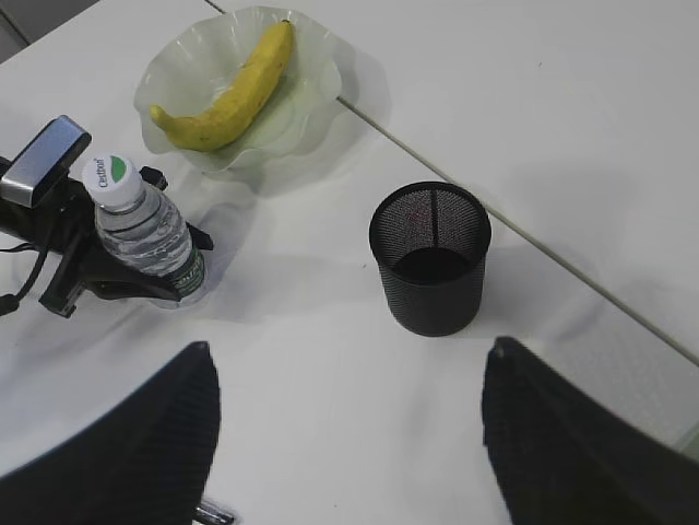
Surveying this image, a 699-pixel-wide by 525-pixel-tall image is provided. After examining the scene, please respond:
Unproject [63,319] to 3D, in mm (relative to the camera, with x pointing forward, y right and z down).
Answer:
(509, -271, 74)

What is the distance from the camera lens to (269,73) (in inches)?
22.68

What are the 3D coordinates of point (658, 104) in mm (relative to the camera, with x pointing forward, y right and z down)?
(515, 292, -130)

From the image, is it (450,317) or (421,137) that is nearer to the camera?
(450,317)

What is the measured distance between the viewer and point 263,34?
1.952 feet

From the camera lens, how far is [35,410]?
46.8 centimetres

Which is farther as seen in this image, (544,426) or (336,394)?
(336,394)

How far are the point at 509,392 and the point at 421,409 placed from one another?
1.072ft

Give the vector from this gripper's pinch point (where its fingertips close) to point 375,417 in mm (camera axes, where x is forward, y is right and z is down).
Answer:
(294, 19, 110)

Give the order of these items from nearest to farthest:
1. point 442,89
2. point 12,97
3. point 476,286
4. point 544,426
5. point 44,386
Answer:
point 544,426 < point 476,286 < point 44,386 < point 442,89 < point 12,97

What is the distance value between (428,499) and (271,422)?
0.13 metres

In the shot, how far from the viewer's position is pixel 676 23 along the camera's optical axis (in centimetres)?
56.0

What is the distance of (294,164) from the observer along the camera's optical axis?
0.56 meters

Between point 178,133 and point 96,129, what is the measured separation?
0.18 meters

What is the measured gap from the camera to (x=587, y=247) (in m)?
0.46

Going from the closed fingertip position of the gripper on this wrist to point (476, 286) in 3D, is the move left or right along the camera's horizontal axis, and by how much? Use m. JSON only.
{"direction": "right", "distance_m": 0.092}

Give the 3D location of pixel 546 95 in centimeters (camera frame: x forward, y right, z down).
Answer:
(54.5, 19.7, -14.7)

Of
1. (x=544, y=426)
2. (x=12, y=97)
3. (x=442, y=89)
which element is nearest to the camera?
(x=544, y=426)

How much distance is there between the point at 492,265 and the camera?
1.515 ft

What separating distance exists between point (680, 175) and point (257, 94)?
41.3 cm

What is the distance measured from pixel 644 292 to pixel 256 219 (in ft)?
1.14

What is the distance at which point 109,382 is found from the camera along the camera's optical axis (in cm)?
46.8

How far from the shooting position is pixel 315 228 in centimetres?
51.2

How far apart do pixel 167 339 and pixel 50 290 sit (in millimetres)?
115

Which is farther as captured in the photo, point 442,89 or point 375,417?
point 442,89

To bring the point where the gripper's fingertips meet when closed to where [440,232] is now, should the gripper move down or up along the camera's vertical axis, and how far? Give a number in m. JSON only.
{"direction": "up", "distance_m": 0.033}

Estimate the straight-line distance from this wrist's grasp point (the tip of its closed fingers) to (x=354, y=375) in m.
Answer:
0.32
